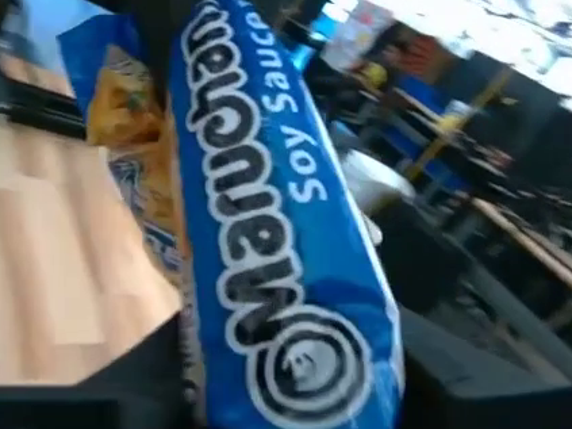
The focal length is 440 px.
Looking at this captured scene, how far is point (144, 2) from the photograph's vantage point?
0.314 ft

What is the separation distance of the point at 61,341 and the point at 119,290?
80mm

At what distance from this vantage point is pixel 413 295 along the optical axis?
2502 millimetres

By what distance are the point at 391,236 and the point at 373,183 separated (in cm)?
35.6

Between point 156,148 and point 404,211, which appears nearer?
point 156,148

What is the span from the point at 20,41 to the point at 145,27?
0.697m

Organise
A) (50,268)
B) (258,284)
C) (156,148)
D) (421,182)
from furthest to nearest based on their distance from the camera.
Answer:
(421,182), (50,268), (156,148), (258,284)

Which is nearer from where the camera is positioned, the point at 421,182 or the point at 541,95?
the point at 541,95

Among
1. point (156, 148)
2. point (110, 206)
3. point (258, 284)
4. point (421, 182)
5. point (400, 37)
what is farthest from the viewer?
point (400, 37)

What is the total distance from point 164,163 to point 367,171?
2.658 meters

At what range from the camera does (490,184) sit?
2934mm

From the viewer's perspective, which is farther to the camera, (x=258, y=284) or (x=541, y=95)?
(x=541, y=95)

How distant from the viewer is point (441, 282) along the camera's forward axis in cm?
243.2

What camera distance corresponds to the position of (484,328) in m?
2.773

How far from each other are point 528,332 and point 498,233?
637mm

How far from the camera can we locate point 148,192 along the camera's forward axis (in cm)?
11.0

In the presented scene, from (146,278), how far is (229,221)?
374 millimetres

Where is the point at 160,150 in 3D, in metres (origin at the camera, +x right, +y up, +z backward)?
(-0.031, 0.015, -0.104)

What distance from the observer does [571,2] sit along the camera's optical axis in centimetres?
402.3

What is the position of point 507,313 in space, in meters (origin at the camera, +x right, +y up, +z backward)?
(1.183, -0.530, -2.452)

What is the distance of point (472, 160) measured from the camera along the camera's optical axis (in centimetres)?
299.9

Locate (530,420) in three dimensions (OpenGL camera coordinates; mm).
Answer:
(25, -21, -48)

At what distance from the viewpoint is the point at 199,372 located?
2.33 inches
